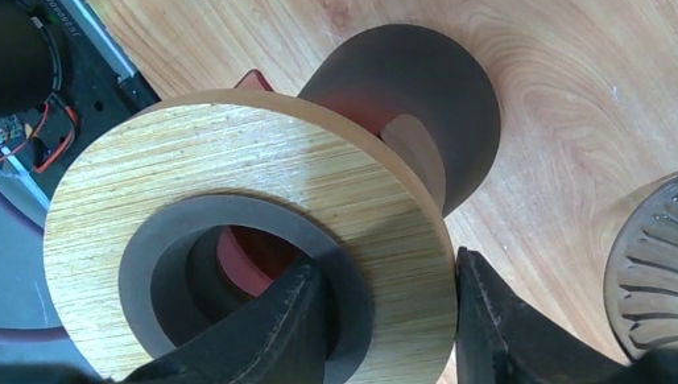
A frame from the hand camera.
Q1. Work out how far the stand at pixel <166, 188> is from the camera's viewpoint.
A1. 12 centimetres

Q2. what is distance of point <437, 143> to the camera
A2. 20 centimetres

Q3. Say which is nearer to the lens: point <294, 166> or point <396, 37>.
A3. point <294, 166>

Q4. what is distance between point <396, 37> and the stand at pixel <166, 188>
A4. 15 centimetres

